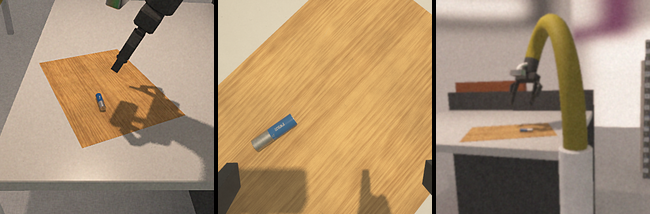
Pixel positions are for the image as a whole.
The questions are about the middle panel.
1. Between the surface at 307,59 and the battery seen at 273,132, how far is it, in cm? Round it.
9cm
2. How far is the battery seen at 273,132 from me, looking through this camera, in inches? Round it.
8in
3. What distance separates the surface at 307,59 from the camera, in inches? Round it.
9in
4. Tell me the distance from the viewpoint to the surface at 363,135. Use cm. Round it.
22cm
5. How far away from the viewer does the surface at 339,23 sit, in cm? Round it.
24cm
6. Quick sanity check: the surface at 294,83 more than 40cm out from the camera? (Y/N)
N
